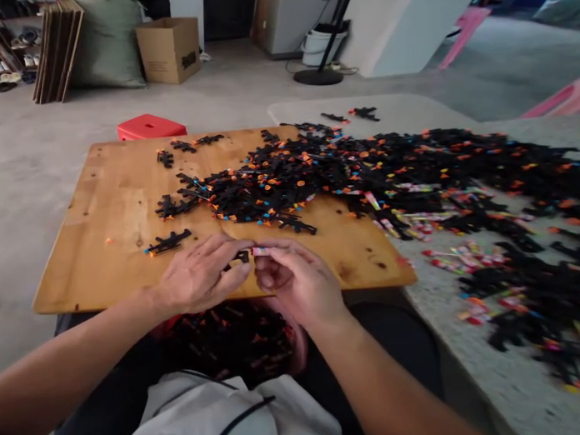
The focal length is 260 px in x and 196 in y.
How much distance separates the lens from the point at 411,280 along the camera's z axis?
578 mm

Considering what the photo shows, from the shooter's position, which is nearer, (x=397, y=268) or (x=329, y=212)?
(x=397, y=268)

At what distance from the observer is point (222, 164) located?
0.704 m

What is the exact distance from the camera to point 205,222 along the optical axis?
558mm

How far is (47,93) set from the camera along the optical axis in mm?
1627

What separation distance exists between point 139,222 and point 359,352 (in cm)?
46.3

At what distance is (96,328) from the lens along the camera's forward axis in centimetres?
26.1

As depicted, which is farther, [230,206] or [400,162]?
[400,162]

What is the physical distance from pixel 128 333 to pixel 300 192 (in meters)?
0.464

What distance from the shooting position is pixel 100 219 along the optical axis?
507 mm

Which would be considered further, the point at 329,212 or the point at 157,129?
the point at 157,129

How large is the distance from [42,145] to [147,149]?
4.274 ft

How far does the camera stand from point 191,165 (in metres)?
0.687

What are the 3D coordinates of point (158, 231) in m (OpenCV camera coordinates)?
(-0.270, 0.043, 0.515)

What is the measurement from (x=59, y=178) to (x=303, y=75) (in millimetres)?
2490

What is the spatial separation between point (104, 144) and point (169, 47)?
1.992 m

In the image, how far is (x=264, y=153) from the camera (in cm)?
73.3

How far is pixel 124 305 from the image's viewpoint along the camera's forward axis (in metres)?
0.285

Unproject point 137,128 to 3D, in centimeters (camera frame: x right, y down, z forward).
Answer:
(-67.2, -54.9, 104.1)

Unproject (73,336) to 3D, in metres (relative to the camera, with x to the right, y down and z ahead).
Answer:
(-0.235, 0.182, 0.246)

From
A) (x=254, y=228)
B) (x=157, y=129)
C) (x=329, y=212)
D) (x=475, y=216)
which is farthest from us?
(x=157, y=129)

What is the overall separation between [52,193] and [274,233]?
1.234 metres

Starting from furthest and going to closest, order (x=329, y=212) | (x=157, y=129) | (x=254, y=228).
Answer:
(x=157, y=129) > (x=329, y=212) > (x=254, y=228)
